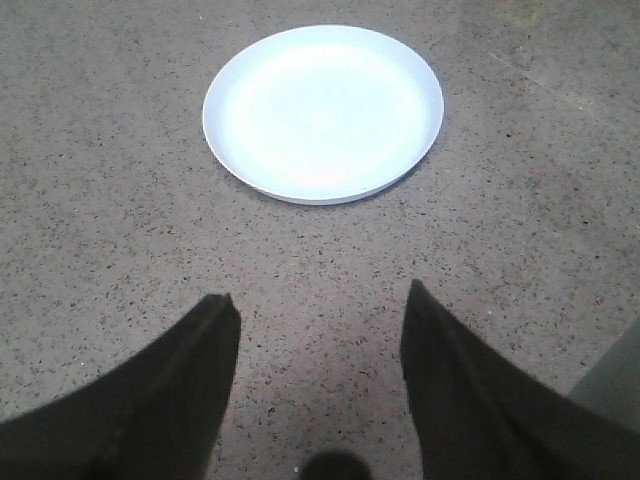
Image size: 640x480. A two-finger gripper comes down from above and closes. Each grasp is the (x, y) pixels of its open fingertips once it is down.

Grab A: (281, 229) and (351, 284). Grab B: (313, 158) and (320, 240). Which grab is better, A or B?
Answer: B

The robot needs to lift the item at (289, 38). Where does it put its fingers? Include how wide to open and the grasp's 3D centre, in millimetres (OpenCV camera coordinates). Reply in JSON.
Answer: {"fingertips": [[271, 235], [295, 145]], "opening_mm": 80, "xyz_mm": [-26, -22, 351]}

